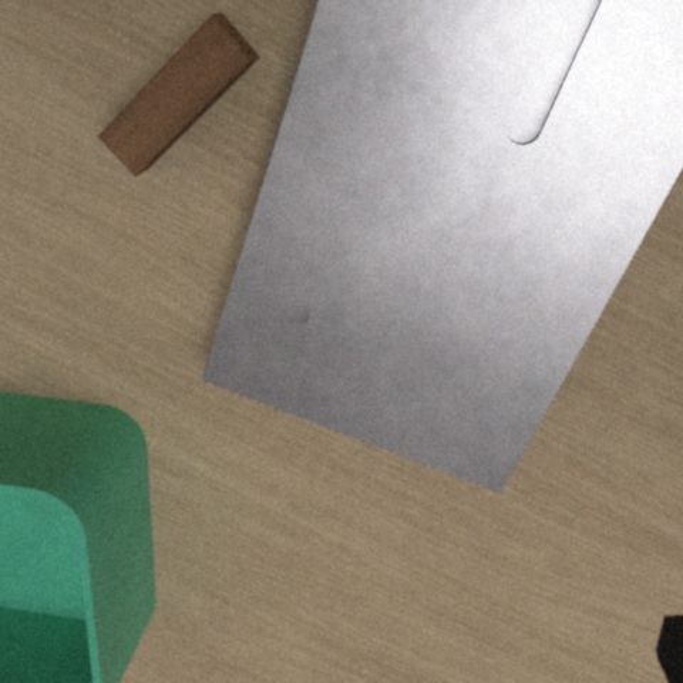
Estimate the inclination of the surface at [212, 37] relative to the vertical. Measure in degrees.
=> 90 degrees
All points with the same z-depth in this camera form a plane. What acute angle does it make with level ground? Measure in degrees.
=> 25 degrees
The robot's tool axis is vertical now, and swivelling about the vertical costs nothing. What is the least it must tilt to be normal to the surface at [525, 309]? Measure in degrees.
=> 0 degrees
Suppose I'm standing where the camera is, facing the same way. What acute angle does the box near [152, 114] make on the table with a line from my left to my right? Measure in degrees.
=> 42 degrees
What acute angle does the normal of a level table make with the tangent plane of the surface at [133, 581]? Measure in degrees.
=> 0 degrees
